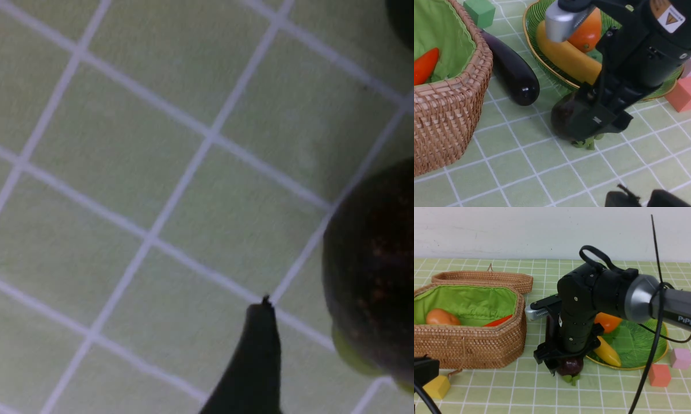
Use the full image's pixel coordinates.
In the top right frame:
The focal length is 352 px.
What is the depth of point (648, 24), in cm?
28.2
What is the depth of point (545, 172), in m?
0.418
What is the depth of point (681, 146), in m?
0.494
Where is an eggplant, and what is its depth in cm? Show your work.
Pixel: (511, 70)
Edges: (497, 71), (521, 57)
Size in the image = sqrt((521 - 497)**2 + (71 - 57)**2) = 28 px
Physical size ~ 3.7 cm
Distance from the camera = focal length * physical size / size in the image = 352 * 3.7 / 28 = 46.5 cm
